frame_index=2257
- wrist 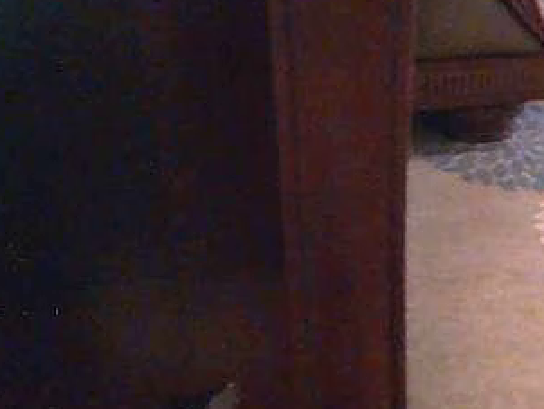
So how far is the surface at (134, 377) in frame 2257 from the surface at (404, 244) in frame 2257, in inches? 6.6 inches.
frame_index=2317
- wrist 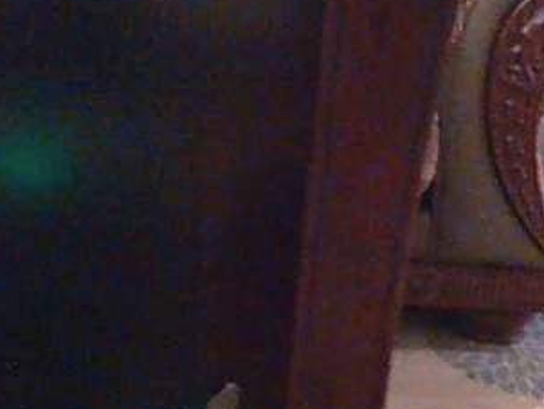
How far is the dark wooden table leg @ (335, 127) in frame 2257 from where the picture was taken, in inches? 13.8 inches.
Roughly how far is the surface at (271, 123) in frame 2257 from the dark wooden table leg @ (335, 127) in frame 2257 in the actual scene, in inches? 1.3 inches.
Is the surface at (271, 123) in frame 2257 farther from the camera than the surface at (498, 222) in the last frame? No.
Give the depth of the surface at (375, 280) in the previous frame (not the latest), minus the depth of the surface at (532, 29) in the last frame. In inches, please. -26.8 inches.
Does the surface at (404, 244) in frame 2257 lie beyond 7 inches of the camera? Yes.
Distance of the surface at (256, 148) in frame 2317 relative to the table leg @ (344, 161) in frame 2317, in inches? 2.0 inches.
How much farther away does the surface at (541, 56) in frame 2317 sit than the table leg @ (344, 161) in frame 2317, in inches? 26.5 inches.
